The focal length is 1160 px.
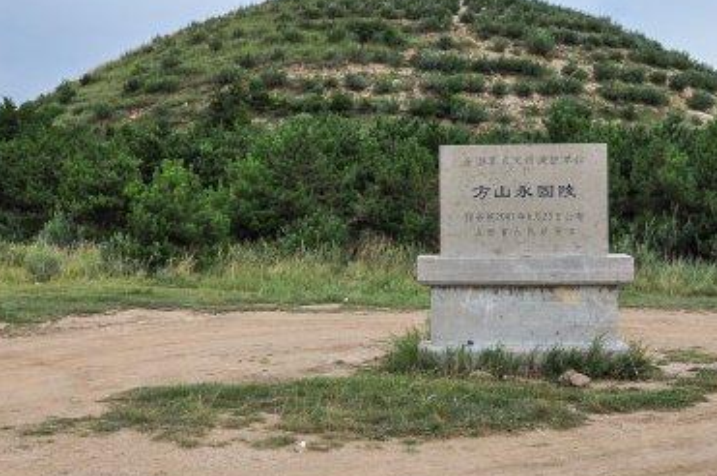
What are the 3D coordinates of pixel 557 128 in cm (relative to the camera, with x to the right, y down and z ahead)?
(407, -223, 2367)

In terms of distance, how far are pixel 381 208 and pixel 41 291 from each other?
22.3 feet

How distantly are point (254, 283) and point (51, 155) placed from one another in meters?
9.67

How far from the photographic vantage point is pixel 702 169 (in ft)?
67.0

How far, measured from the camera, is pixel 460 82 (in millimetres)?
38656

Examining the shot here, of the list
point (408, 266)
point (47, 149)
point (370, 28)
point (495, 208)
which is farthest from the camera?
point (370, 28)

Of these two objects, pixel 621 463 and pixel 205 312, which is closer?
pixel 621 463

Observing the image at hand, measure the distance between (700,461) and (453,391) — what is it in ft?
6.88

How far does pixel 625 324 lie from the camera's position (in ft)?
43.3

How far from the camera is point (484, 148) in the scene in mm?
9784

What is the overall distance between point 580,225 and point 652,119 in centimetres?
2939

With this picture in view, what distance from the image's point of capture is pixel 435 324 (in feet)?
31.4

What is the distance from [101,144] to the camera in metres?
27.0

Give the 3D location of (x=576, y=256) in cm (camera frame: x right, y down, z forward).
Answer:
(177, 15, 943)

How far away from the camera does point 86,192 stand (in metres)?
21.6

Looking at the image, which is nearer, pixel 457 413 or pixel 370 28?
pixel 457 413

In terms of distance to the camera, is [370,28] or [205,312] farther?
[370,28]

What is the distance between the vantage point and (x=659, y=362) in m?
10.2

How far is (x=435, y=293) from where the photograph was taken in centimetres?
960

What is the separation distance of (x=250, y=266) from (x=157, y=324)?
18.1ft

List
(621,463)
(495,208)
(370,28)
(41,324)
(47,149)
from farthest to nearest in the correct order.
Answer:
(370,28) > (47,149) > (41,324) > (495,208) > (621,463)

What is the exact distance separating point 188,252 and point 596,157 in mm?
10284

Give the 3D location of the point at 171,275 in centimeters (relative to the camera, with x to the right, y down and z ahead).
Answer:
(-291, 58, 1800)
